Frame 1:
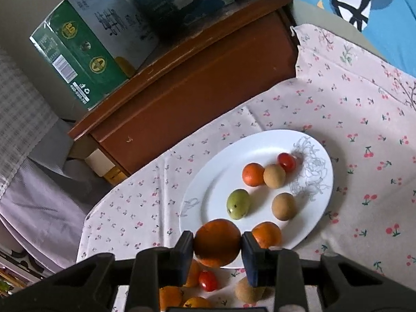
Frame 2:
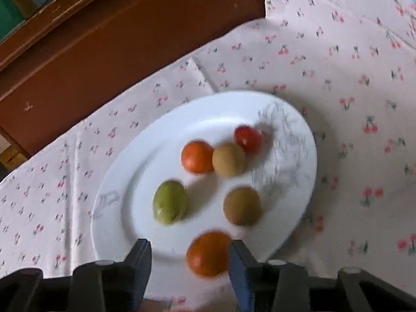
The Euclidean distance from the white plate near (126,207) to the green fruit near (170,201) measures 0.07 metres.
